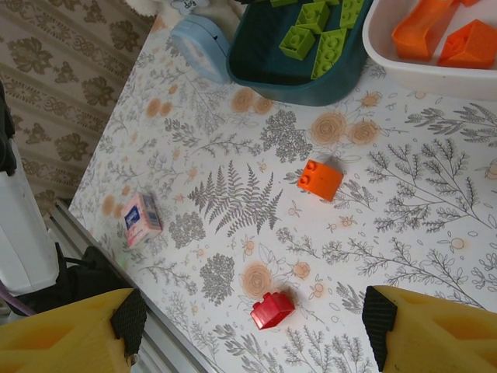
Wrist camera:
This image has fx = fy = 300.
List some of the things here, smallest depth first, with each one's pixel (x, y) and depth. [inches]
orange toy block: [474, 45], 10.2 in
orange toy block: [418, 36], 11.2 in
white plastic bin: [384, 16], 11.5 in
red toy block: [275, 307], 11.7 in
orange toy block: [319, 179], 12.2 in
green toy block: [331, 43], 14.2 in
green toy block: [314, 16], 14.6 in
green toy block: [297, 42], 14.9 in
light blue alarm clock: [203, 44], 15.5 in
dark green plastic bin: [255, 61], 16.3 in
pink small box: [142, 223], 17.8 in

